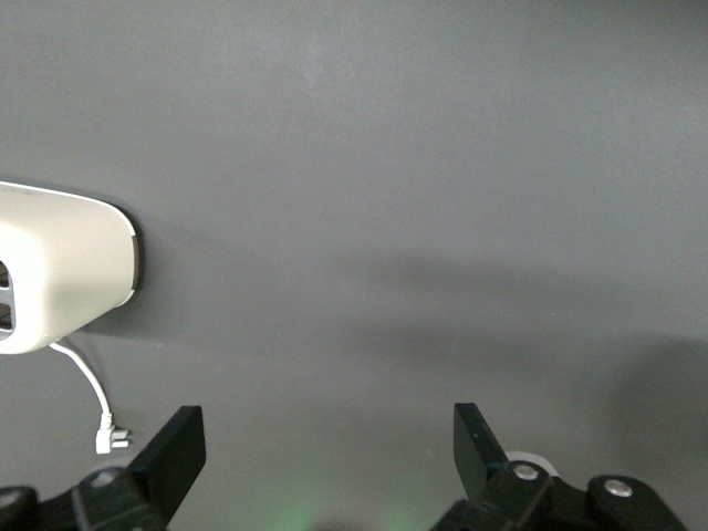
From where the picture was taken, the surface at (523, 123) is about 46.1 centimeters away.
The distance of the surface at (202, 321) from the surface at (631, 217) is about 52.9 centimeters.
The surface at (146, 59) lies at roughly 46.8 centimeters from the camera.
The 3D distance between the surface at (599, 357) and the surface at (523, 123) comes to 30.2 centimeters.
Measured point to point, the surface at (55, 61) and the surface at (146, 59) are 10.5 centimeters apart.
